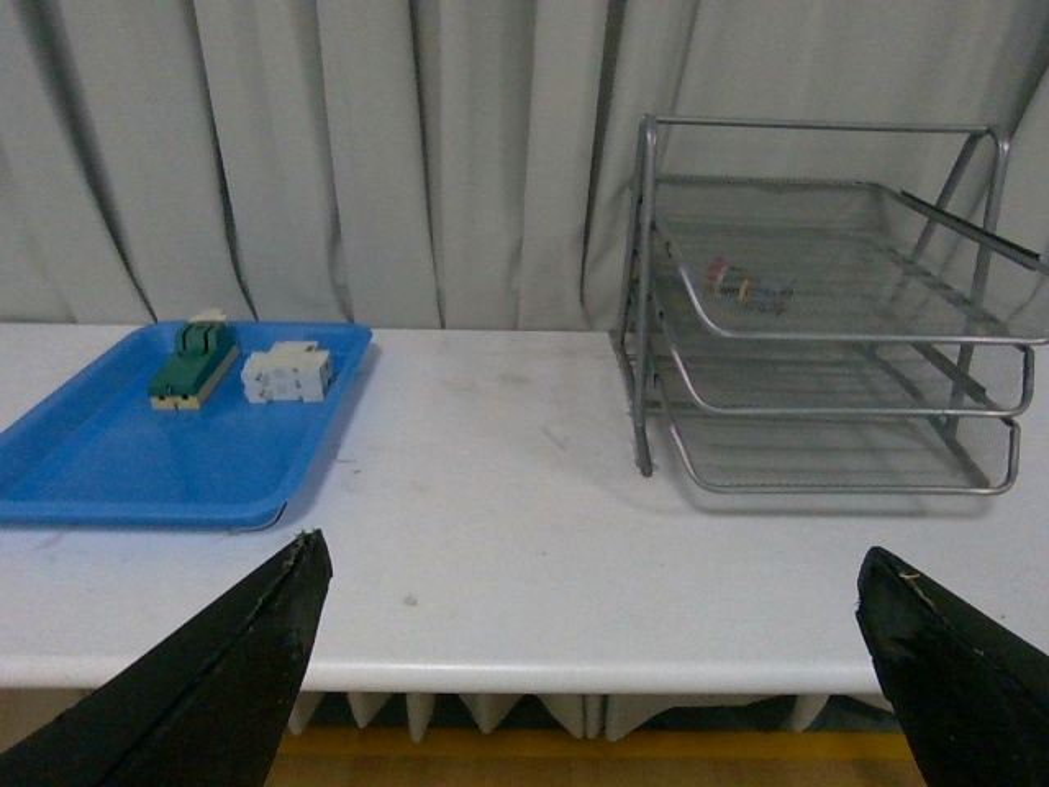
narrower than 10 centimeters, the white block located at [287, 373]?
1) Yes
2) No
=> 1
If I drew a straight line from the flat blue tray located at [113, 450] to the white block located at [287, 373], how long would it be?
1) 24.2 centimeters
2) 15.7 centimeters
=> 2
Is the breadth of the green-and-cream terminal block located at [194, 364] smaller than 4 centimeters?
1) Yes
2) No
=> 2
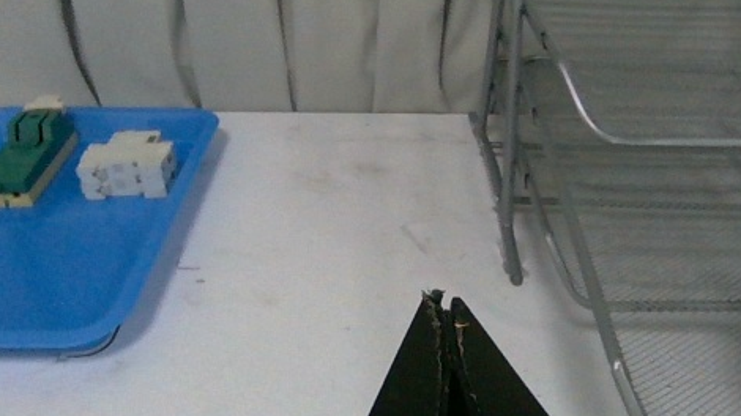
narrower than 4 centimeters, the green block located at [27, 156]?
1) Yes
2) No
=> 2
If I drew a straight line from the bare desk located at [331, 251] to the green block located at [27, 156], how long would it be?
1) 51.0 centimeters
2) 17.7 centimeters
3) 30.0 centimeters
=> 3
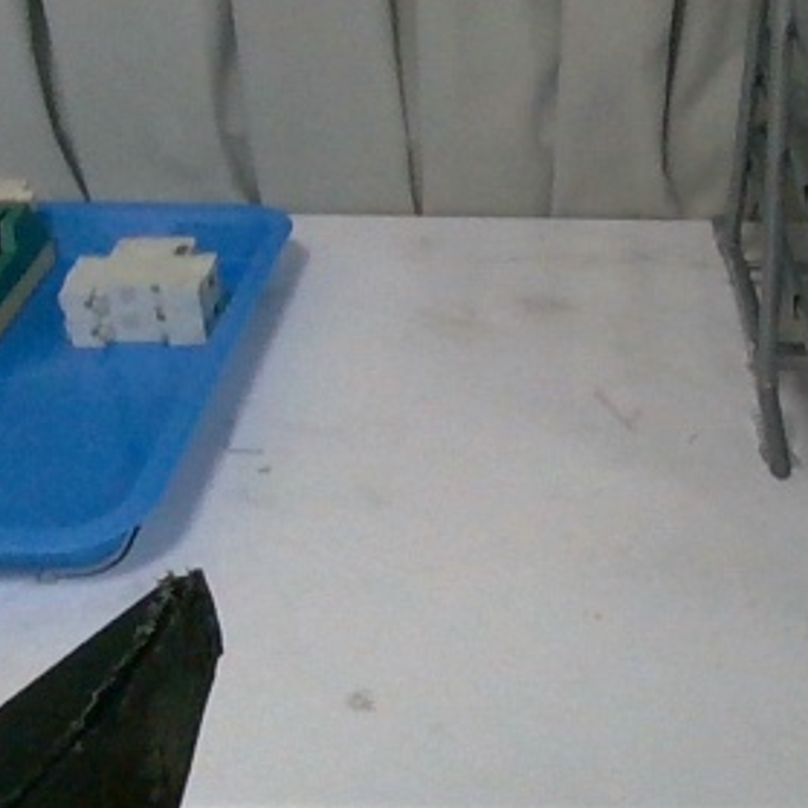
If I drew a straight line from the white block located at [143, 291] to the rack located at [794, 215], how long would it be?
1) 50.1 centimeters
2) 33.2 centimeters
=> 2
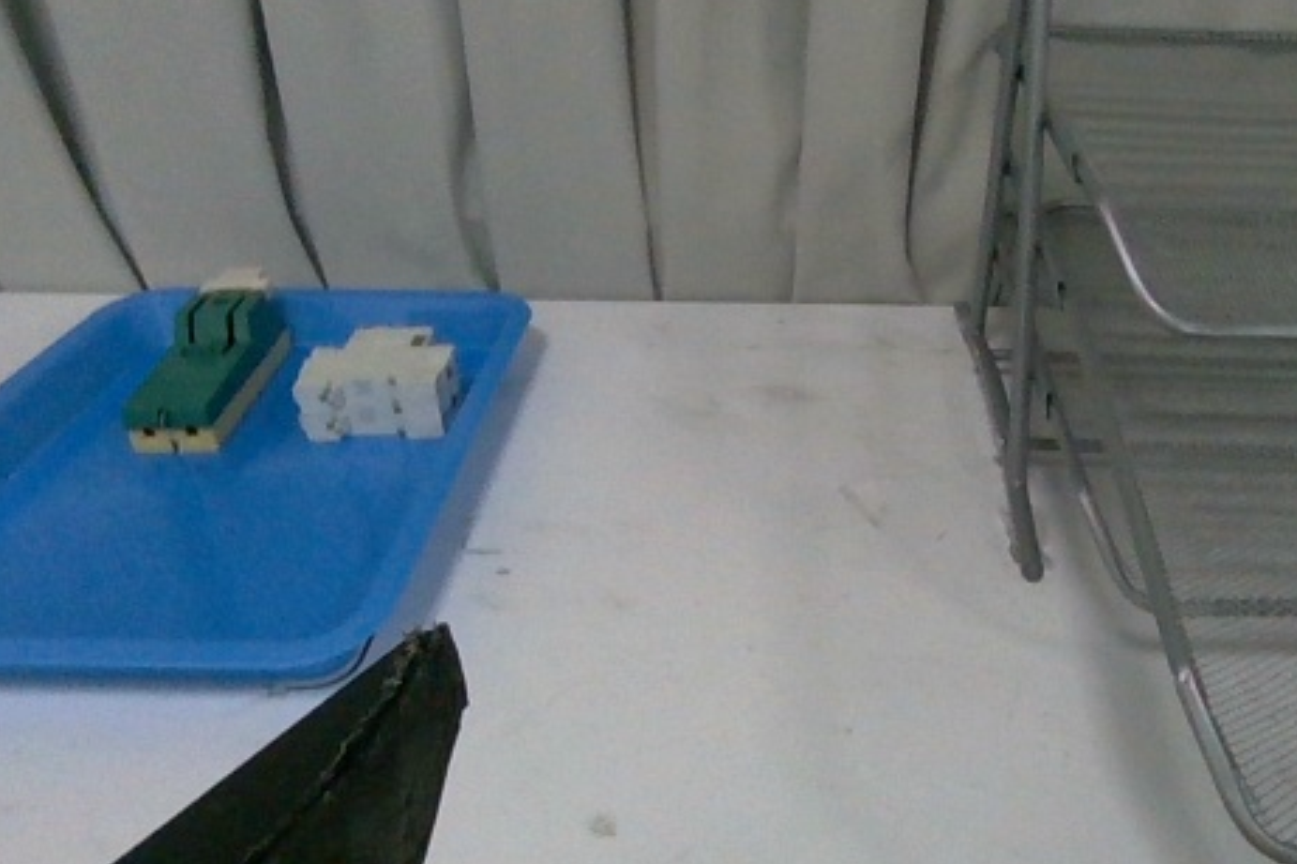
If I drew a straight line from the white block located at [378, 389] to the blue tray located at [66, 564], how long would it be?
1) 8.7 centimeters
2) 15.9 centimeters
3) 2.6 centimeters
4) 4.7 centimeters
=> 2
